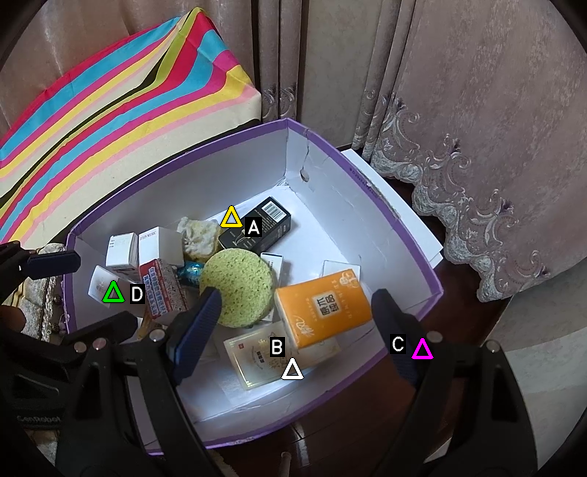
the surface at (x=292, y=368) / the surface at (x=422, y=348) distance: 14.2 cm
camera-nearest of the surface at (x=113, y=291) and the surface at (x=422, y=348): the surface at (x=422, y=348)
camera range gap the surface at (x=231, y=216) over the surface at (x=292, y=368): 13.4 cm
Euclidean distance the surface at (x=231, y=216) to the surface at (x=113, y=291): 18.8 cm
